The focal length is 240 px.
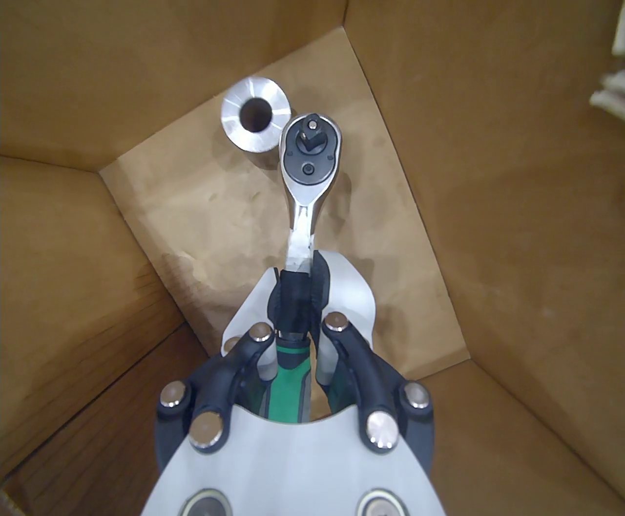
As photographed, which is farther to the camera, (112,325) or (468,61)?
(112,325)

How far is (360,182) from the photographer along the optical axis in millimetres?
184

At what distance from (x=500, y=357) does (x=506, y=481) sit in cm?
6.9

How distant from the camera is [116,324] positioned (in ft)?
0.481

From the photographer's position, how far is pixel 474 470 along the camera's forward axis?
0.135m

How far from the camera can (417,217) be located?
0.615 feet

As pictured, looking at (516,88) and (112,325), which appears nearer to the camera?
(516,88)

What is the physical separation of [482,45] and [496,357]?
18.3 cm

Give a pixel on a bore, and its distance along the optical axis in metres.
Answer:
[254, 119], 0.146 metres

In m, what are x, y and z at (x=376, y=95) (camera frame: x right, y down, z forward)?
(0.050, -0.119, 0.165)

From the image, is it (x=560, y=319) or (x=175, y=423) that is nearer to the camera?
(x=175, y=423)

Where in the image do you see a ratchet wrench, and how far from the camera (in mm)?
(308, 161), 110 mm

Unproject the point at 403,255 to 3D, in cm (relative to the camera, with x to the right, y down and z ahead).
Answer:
(7.9, -0.3, 19.3)

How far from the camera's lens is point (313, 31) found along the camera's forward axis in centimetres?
15.4

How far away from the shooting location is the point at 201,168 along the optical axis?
0.186 meters

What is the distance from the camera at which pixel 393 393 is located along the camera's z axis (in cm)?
7.2

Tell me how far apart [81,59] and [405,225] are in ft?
0.704

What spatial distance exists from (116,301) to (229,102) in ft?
0.479

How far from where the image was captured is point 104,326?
139mm
